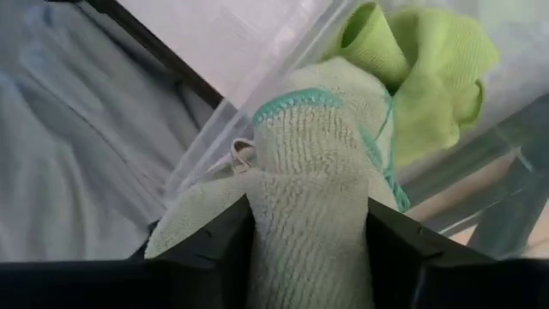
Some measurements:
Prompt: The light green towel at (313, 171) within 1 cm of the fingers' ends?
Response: Nope.

